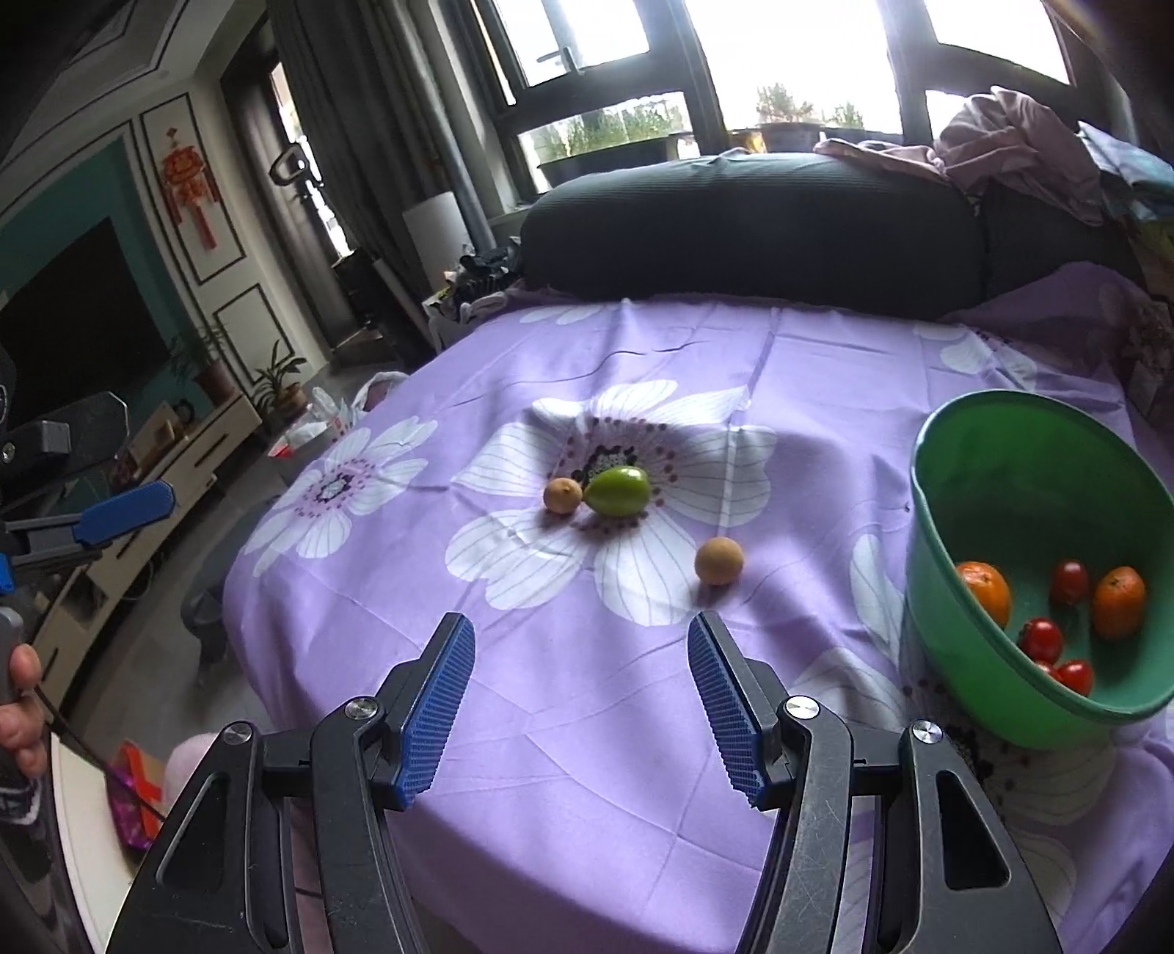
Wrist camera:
the purple flowered cloth near (580,816)–the green fruit near (621,492) distance:
19.6 cm
width (the green fruit near (621,492)):
4.4 cm
